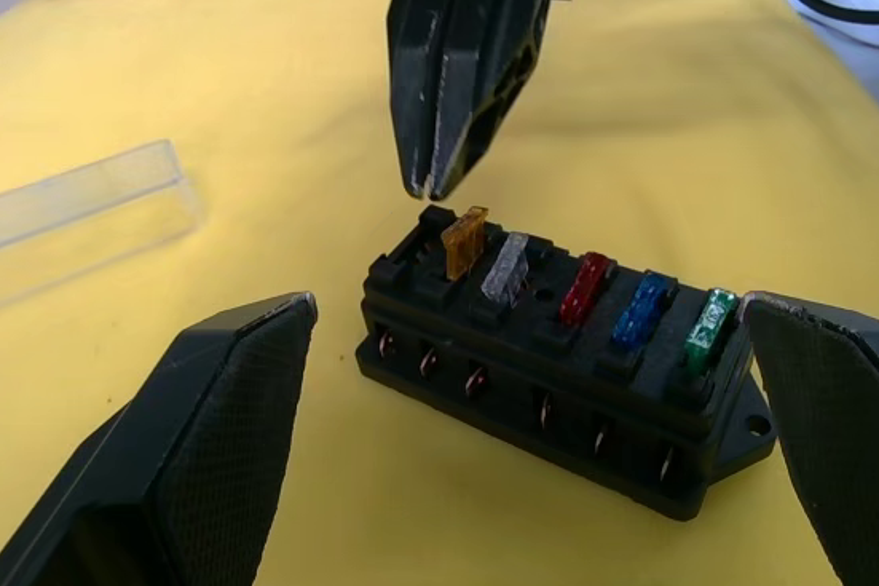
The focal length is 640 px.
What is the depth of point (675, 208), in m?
0.214
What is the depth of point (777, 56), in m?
0.283
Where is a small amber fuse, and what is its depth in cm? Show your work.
Pixel: (463, 240)
Edges: (459, 277), (465, 214)
Apparent size = √((465 - 459)² + (277 - 214)²) = 63 px
Physical size ≈ 1.6 cm
Distance = focal length · physical size / apparent size = 640 · 1.6 / 63 = 16.3 cm
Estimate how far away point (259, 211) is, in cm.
24.0
